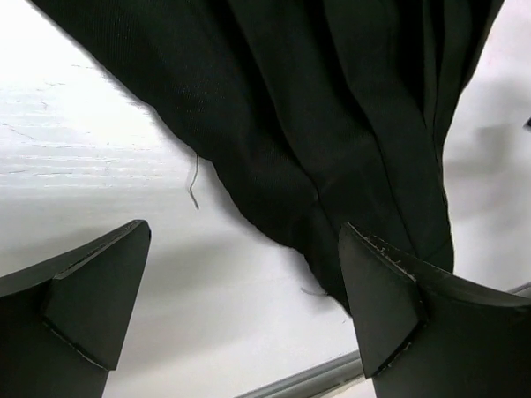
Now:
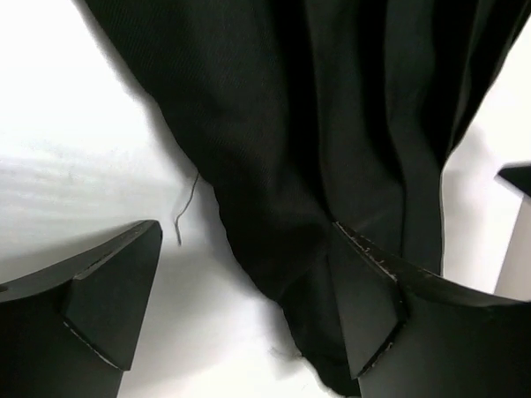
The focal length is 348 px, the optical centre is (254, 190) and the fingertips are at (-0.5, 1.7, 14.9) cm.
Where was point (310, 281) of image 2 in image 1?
[312, 224]
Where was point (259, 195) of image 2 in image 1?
[242, 161]
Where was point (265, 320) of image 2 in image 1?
[290, 264]
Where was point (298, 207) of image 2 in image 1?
[277, 167]
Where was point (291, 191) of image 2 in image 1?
[268, 155]
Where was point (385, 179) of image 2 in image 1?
[356, 131]
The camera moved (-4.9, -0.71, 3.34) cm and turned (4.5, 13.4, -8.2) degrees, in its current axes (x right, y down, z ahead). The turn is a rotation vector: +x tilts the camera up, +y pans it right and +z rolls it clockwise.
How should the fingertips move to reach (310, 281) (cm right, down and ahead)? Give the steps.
Same point in image 1: (312, 224)
Lens distortion: small
With the camera's turn undone = (312, 224) rotated by (-4.5, -13.4, 8.2) degrees = (223, 254)
Shift in x = 223 - 310 = -87 px
Pixels from centre = 223 - 254 = -31 px
Depth = (focal length * move right - pixels from centre * move ahead) / shift = (348 * (-4.9) - (-31) * 3.34) / (-87) = (-1705.2 - (-103.54)) / (-87) = -1601.66 / (-87) = 18.4 cm
Right of the camera = (x - centre x) * depth / focal length = (310 - 254) * 18.4 / 348 = 3.0 cm
Down from the camera = (y - centre y) * depth / focal length = (281 - 190) * 18.4 / 348 = 4.8 cm
Offset = (right, down, depth) - fingertips = (3.0, 4.8, 18.4) - (-0.5, 1.7, 14.9) = (3.5, 3.1, 3.5) cm
If I closed now, would that point be between the fingertips? no
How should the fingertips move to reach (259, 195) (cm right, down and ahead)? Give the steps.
Same point in image 1: (242, 161)
Lens distortion: small
With the camera's turn undone = (242, 161) rotated by (-4.5, -13.4, 8.2) degrees = (161, 180)
Shift in x = 161 - 259 = -98 px
Pixels from centre = 161 - 254 = -93 px
Depth = (focal length * move right - pixels from centre * move ahead) / shift = (348 * (-4.9) - (-93) * 3.34) / (-98) = (-1705.2 - (-310.62)) / (-98) = -1394.58 / (-98) = 14.2 cm
Right of the camera = (x - centre x) * depth / focal length = (259 - 254) * 14.2 / 348 = 0.2 cm
Down from the camera = (y - centre y) * depth / focal length = (195 - 190) * 14.2 / 348 = 0.2 cm
Offset = (right, down, depth) - fingertips = (0.2, 0.2, 14.2) - (-0.5, 1.7, 14.9) = (0.7, -1.5, -0.7) cm
If I closed now, would that point be between the fingertips? maybe
